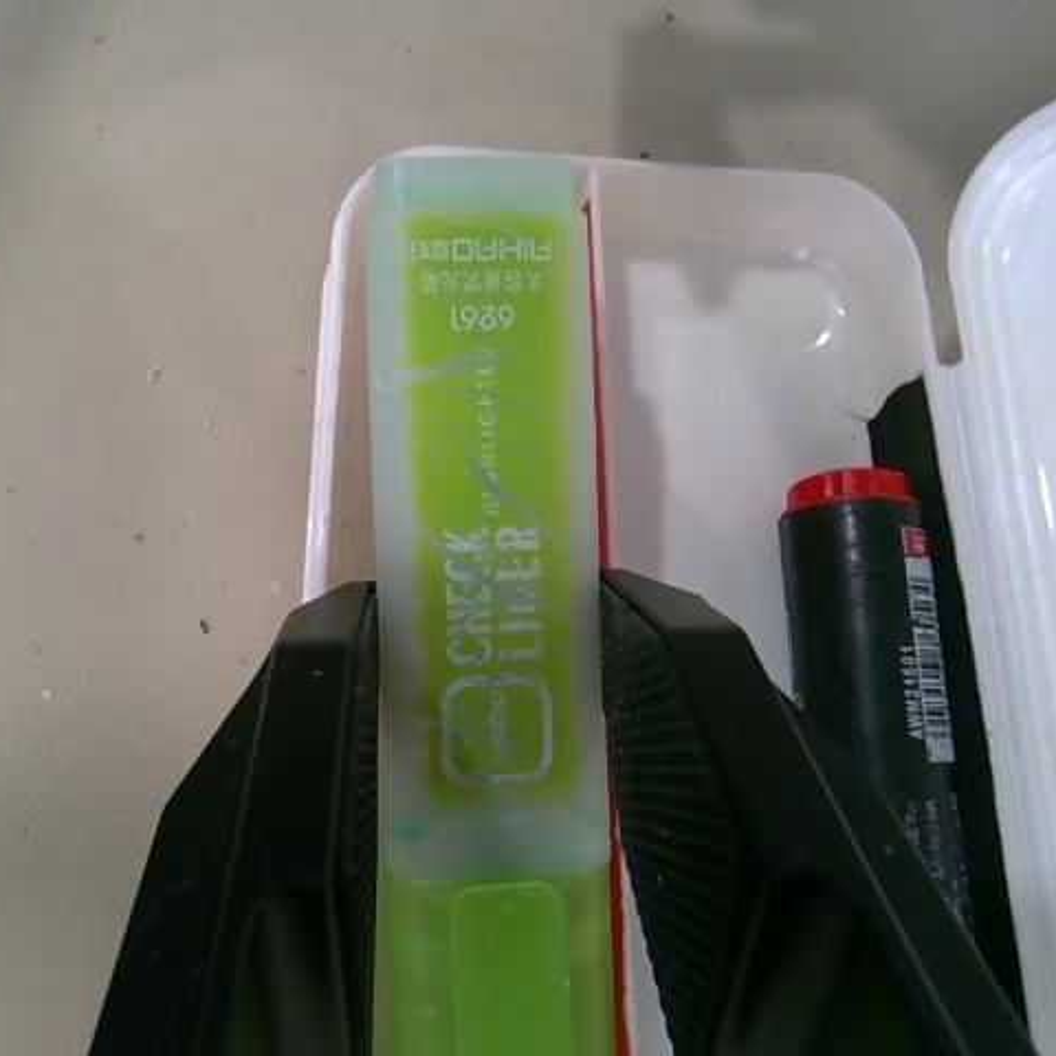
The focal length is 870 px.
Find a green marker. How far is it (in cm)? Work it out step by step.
Position in the image: (496, 797)
Opposite edges: (379, 608), (596, 605)
Size in pixels = sqrt((596 - 379)^2 + (608 - 605)^2) = 217 px
True size: about 2.4 cm
Distance from the camera = focal length * true size / size in pixels = 870 * 2.4 / 217 = 9.6 cm
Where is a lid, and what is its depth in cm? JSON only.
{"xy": [1032, 408], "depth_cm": 12.7}
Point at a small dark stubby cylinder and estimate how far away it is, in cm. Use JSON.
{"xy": [856, 570], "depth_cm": 12.2}
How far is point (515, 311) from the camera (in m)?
0.097
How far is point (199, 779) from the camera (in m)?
0.067
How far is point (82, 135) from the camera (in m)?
0.151
